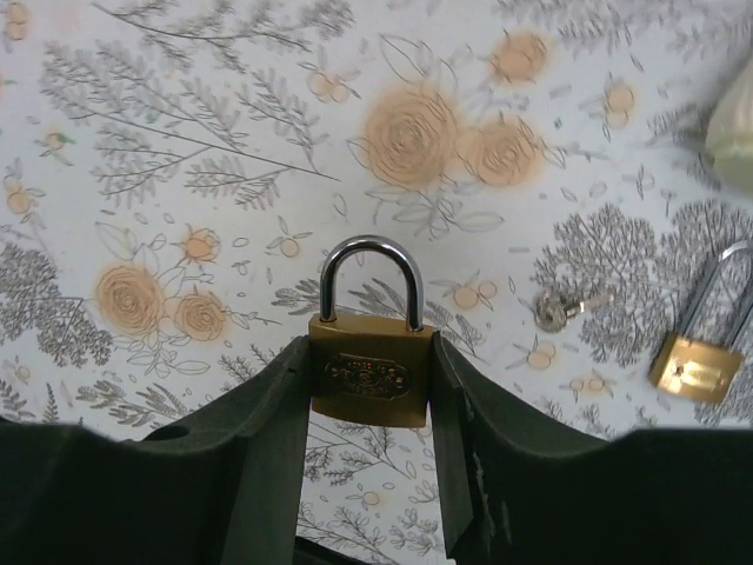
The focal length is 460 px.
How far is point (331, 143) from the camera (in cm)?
21.2
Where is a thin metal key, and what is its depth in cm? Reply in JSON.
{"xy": [555, 311], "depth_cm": 21.7}
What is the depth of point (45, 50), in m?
0.22
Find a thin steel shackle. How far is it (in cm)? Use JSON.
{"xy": [378, 244], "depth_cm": 12.8}
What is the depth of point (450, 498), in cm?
9.5
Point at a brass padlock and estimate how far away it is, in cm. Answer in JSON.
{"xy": [370, 359], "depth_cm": 13.4}
